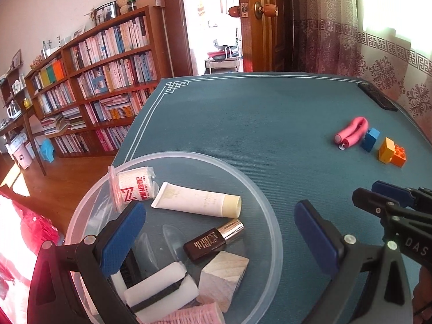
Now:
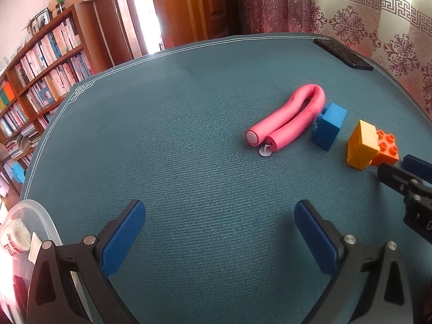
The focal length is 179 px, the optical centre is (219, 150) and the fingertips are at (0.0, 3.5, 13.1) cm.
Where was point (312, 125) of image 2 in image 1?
[362, 137]
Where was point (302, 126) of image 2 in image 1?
[358, 138]
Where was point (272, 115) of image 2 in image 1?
[345, 129]
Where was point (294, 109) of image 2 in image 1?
[354, 128]
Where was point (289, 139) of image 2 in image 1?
[353, 142]
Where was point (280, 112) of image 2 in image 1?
[349, 128]
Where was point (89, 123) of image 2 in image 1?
[209, 113]
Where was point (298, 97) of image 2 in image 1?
[355, 122]
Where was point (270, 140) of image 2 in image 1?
[346, 141]
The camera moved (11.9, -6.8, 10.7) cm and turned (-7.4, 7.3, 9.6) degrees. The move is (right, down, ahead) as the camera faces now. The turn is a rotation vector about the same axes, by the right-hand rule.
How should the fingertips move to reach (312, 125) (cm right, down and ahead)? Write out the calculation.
Same point in image 1: (362, 137)
Lens distortion: too large to triangulate
Depth by eye ≈ 16.8 cm
Right of the camera ≈ 9.7 cm
Down from the camera ≈ -2.6 cm
Offset = (right, down, depth) - fingertips = (9.7, -2.6, 16.8) - (0.0, 3.5, 13.1) = (9.7, -6.1, 3.7) cm
Between the fingers? no
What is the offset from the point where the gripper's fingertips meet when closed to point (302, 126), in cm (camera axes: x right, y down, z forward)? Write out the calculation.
Same point in image 1: (358, 138)
Lens distortion: too large to triangulate
Depth by eye ≈ 15.2 cm
Right of the camera ≈ 7.7 cm
Down from the camera ≈ -2.1 cm
Offset = (right, down, depth) - fingertips = (7.7, -2.1, 15.2) - (0.0, 3.5, 13.1) = (7.7, -5.6, 2.1) cm
Between the fingers? no
